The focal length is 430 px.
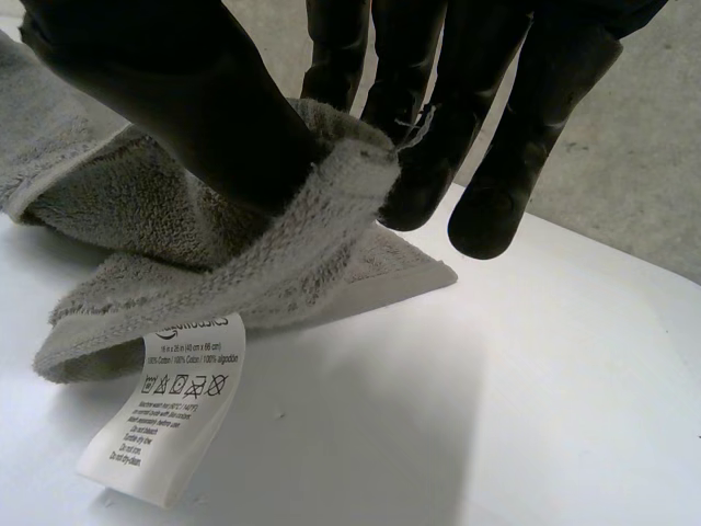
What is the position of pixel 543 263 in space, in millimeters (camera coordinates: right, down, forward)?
(199, 4, 434)

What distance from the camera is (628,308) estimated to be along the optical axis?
0.394 metres

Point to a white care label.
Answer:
[165,406]

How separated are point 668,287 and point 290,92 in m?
0.603

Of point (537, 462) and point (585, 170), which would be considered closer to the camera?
point (537, 462)

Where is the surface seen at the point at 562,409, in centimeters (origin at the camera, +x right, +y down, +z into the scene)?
(11.3, 7.9, 22.5)

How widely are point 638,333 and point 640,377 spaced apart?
0.080 meters

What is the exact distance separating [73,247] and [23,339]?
0.062m

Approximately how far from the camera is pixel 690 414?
261 mm

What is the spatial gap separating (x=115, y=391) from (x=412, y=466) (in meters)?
0.114

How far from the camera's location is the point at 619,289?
1.427ft

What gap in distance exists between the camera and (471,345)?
0.250 metres

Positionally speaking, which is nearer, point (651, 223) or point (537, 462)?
point (537, 462)

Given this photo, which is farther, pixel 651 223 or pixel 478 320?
pixel 651 223

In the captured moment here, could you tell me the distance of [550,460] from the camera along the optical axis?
0.189 meters

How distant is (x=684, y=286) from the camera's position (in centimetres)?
54.3

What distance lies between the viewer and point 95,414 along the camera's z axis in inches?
5.74

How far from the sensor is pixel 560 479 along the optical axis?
181 millimetres
